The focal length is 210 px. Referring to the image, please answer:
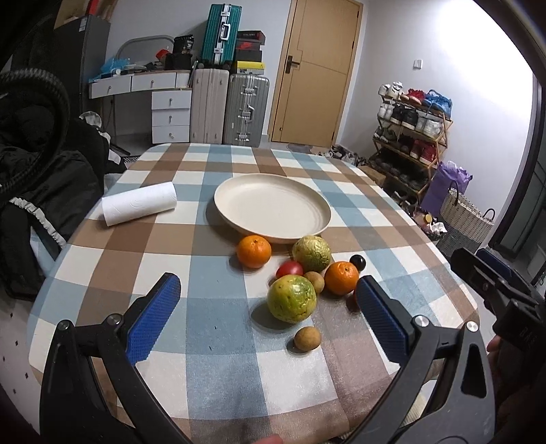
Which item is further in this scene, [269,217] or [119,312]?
[269,217]

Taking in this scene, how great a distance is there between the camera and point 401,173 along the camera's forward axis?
144.8 centimetres

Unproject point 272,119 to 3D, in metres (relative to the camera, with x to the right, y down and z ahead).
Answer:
(0.049, -1.082, 2.243)

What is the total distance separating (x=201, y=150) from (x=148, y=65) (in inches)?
65.33

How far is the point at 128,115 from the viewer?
1.674m

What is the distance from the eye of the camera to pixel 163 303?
0.086 metres

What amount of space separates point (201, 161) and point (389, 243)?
0.473 m

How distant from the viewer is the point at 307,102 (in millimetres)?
2208

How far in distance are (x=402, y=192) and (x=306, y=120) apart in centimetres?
143.9

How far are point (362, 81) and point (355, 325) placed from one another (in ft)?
8.869

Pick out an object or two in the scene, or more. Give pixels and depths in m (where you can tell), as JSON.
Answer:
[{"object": "cream plate", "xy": [273, 191], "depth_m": 0.418}, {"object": "dark plum", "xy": [357, 262]}, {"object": "checked tablecloth", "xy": [191, 260], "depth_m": 0.250}, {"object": "paper towel roll", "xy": [139, 207], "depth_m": 0.277}, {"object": "red tomato", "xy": [289, 269], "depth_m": 0.234}]

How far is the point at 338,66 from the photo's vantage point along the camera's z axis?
1970 mm

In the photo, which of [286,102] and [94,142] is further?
[286,102]

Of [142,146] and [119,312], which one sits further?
[142,146]

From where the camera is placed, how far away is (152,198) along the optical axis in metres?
0.288

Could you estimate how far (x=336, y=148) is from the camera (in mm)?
2281

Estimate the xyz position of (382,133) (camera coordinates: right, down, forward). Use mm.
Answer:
(1017, -720, 1568)

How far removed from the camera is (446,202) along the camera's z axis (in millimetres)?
835
